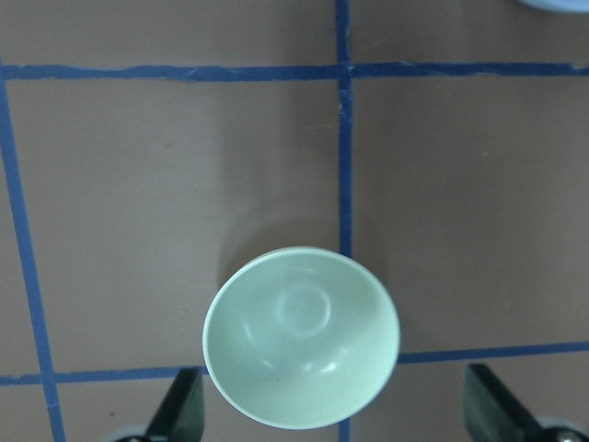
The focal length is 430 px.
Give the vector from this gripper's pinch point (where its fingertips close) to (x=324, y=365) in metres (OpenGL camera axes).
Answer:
(0.010, -0.056, -0.181)

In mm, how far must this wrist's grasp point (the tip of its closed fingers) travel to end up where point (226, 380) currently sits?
163

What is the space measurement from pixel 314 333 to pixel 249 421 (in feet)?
0.35

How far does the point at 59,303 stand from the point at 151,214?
102 millimetres

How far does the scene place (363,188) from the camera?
0.33 metres

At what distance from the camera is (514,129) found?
0.33 m

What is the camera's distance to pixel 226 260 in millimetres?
333

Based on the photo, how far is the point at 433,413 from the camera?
0.39m

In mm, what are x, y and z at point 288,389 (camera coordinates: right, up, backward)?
(-7, -129, -332)

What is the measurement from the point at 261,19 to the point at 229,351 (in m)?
0.24

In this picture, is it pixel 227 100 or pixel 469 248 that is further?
pixel 469 248

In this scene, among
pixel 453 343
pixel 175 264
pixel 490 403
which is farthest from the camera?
pixel 453 343

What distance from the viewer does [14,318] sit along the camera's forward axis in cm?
32.9

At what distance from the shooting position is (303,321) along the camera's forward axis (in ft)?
1.12

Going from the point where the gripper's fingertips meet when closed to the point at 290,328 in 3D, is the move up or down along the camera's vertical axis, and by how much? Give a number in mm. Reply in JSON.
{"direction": "down", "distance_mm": 27}

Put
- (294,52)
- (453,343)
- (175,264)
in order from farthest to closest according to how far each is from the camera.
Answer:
1. (453,343)
2. (175,264)
3. (294,52)

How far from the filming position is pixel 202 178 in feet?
1.04

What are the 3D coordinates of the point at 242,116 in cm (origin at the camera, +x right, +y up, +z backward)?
(-3.9, 7.7, -30.8)

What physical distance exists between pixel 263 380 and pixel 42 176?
22.1 cm

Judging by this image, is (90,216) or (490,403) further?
(90,216)

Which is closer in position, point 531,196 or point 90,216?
point 90,216

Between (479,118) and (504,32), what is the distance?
0.205ft

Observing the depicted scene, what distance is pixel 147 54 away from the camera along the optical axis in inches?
11.54

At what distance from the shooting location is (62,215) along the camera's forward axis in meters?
0.31

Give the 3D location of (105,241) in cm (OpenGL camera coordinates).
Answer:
(-14.4, -1.4, -32.1)

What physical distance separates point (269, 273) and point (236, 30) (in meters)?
0.17

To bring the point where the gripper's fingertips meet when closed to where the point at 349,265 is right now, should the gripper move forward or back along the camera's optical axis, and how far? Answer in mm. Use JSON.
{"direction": "forward", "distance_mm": 124}
